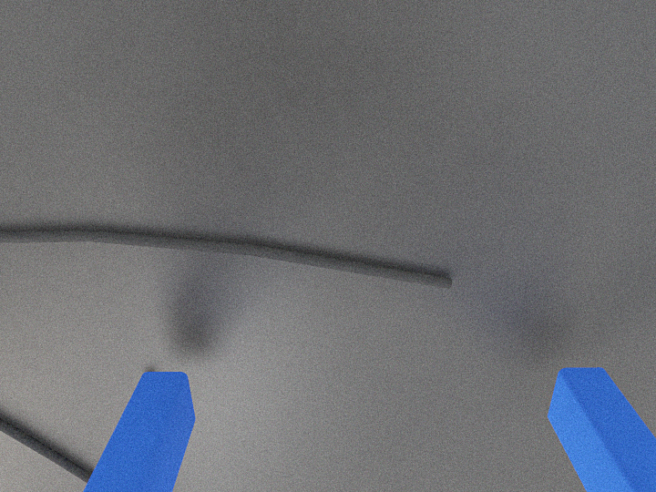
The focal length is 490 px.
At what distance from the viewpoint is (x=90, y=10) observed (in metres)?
0.104

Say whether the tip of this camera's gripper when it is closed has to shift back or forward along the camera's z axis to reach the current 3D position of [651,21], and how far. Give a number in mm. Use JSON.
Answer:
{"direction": "back", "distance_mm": 34}

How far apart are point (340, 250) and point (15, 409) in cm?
12.1

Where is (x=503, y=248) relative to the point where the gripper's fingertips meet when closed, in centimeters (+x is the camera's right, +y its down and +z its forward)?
(3.5, -4.1, -0.8)

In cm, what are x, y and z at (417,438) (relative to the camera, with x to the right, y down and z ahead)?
(3.0, 6.5, 16.5)

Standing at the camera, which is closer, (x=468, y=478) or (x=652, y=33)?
(x=652, y=33)

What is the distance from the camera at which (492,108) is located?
114 mm

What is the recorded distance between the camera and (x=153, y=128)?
0.381ft

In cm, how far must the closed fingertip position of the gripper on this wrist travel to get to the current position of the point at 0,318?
10.9

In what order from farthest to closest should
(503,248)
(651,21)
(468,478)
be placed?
(468,478) → (503,248) → (651,21)

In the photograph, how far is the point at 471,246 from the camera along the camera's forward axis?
0.131 m

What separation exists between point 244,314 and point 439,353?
0.196 feet

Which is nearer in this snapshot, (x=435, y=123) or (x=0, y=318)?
(x=435, y=123)

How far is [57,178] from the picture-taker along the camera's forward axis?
0.400 feet

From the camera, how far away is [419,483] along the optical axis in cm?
17.6

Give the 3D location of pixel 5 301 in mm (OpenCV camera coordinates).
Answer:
(-92, 16, 139)

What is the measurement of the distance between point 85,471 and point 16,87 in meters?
0.131

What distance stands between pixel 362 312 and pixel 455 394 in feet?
0.144

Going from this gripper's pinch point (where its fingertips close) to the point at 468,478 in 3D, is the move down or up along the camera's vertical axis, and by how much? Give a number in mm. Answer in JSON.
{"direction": "down", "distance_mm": 41}

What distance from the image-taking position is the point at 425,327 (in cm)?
14.3

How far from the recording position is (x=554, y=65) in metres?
0.109

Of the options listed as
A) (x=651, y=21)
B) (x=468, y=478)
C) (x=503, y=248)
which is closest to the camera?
(x=651, y=21)

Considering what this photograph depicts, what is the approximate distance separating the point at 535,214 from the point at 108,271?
11.5 cm

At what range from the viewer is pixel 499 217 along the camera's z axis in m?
0.127

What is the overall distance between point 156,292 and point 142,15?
71mm

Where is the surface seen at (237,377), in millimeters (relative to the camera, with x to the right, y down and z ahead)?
(-28, 41, 153)
